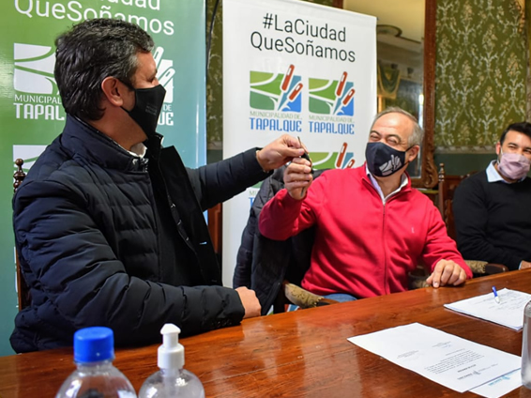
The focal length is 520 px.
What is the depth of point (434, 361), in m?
1.100
